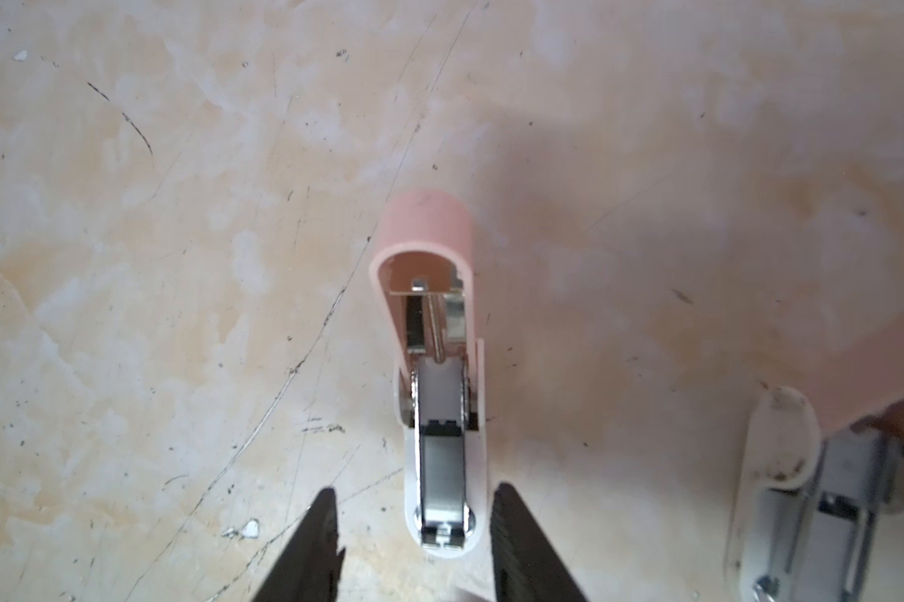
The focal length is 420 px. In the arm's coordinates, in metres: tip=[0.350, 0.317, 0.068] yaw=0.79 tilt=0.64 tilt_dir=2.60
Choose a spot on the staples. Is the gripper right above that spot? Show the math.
Staples: at (442, 474)
Spot straight below the gripper: (426, 471)
Gap right in the image ≈ 0.005 m
Gap up in the image ≈ -0.001 m
Image right, in the arm's axes = (cos(yaw), sin(yaw)) = (cos(0.79), sin(0.79)) = (0.704, 0.710)
Image up, in the arm's axes = (-sin(yaw), cos(yaw)) = (-0.710, 0.704)
Move = gap right · image right + gap up · image up = 0.005 · (0.704, 0.710) + (-0.001) · (-0.710, 0.704) = (0.004, 0.003) m
New position = tip + move = (0.350, 0.317) + (0.004, 0.003) = (0.354, 0.320) m
Distance to move = √(0.004² + 0.003²) = 0.005 m
Lined up (within 0.02 m)? 0.005 < 0.02, so yes
